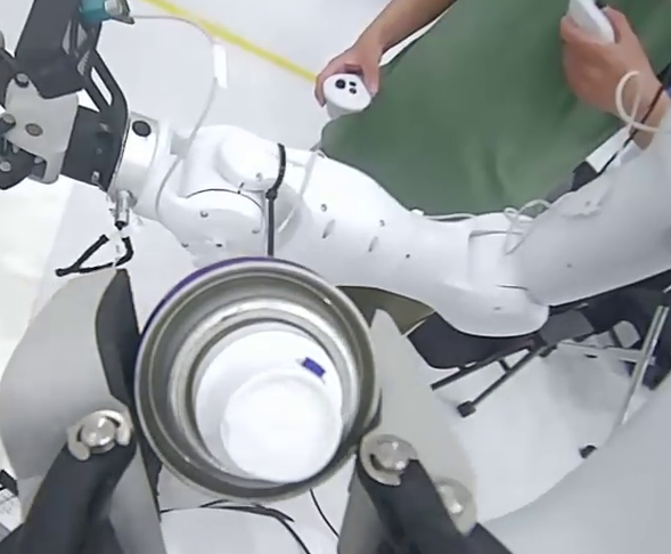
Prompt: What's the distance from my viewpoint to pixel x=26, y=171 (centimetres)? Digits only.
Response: 38.5

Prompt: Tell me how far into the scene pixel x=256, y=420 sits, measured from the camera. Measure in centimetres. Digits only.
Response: 9.5

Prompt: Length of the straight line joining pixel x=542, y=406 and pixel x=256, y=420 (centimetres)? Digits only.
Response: 241.4

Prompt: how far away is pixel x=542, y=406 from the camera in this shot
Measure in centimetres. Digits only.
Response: 229.3

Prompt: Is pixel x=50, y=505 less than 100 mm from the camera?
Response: yep

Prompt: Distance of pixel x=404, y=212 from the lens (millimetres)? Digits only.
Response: 532

